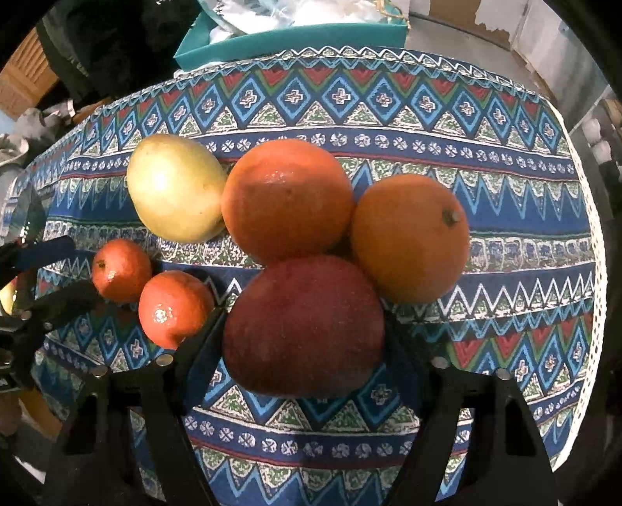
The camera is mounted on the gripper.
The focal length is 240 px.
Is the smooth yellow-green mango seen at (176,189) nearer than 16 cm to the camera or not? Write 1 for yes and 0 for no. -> 1
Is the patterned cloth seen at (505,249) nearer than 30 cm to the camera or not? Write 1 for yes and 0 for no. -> 1
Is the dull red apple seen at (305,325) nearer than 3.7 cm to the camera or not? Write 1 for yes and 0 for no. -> 0
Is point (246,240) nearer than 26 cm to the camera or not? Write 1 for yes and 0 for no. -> 1
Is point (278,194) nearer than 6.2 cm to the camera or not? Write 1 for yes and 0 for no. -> 0
